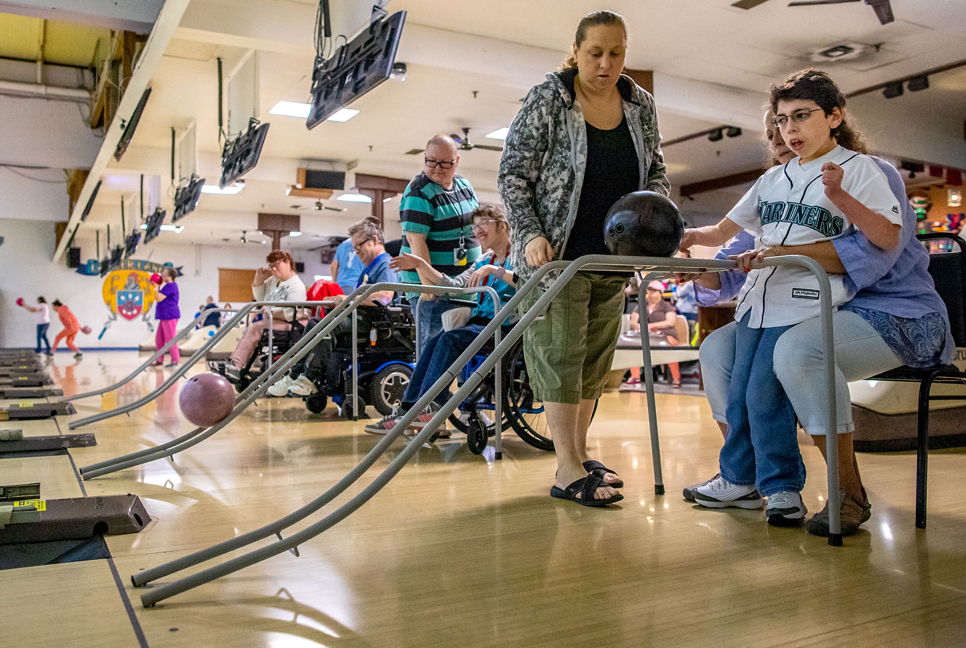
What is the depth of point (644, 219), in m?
1.735
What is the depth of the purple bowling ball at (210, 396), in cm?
272.1
